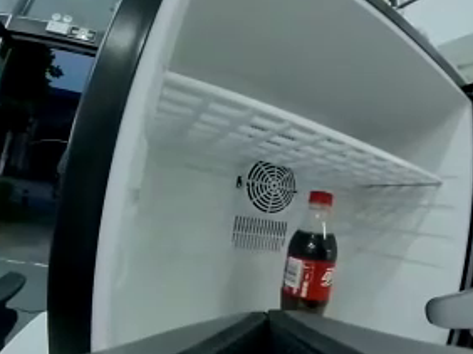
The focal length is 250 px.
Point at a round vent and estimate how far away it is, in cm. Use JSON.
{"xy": [267, 187], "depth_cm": 36.9}
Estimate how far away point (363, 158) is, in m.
0.27
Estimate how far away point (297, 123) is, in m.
0.20
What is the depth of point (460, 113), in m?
0.29
